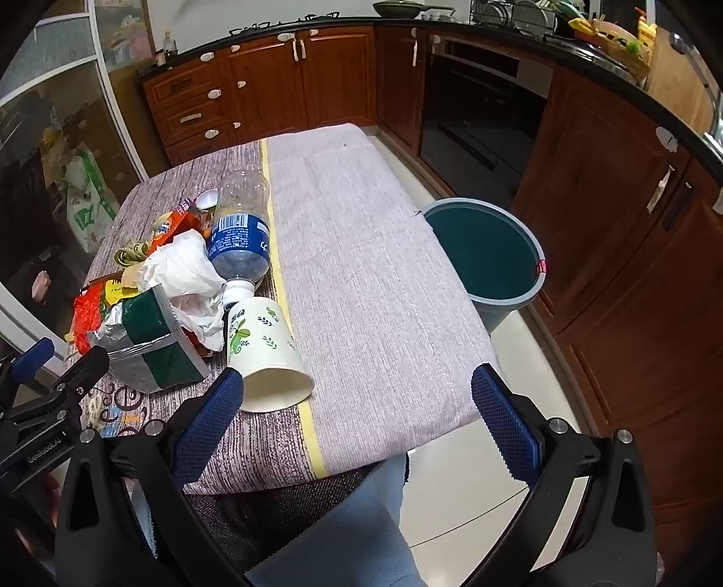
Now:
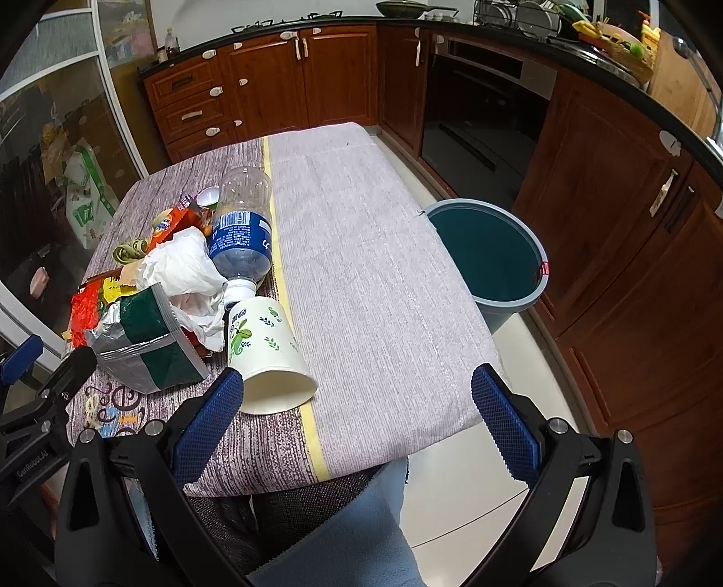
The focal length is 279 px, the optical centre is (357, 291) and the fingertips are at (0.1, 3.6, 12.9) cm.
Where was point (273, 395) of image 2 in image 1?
[272, 393]
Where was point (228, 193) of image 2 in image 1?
[226, 196]
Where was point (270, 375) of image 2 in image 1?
[268, 373]
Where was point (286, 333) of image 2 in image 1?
[284, 333]
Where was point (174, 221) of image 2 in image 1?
[173, 224]
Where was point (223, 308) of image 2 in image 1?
[223, 308]
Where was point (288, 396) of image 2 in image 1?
[287, 394]
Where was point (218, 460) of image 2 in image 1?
[219, 457]
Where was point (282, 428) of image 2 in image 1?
[281, 425]
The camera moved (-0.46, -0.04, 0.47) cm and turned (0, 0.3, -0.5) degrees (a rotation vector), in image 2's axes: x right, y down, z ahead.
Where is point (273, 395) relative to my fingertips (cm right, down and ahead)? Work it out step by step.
In image 1: (272, 393)
Lens distortion: small
With the camera's turn undone = (272, 393) rotated by (0, -0.3, 0.5) degrees = (270, 392)
Shift in x = 270 - 273 = -3 px, too small to triangulate
Depth: about 21.2 cm
Right of the camera: about -7.0 cm
Down from the camera: about 8.7 cm
From the fingertips = (right, down, depth) - fingertips = (-7.0, 8.7, 21.2) - (0.1, 3.6, 12.9) = (-7.1, 5.1, 8.3) cm
Would the fingertips close on that exact spot? no
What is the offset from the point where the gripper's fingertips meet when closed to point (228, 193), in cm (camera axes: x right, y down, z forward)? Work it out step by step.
In image 1: (226, 196)
Lens distortion: too large to triangulate
Depth: about 25.5 cm
Right of the camera: about -13.5 cm
Down from the camera: about -10.2 cm
From the fingertips = (right, down, depth) - fingertips = (-13.5, -10.2, 25.5) - (0.1, 3.6, 12.9) = (-13.6, -13.8, 12.6) cm
Would the fingertips close on that exact spot? no
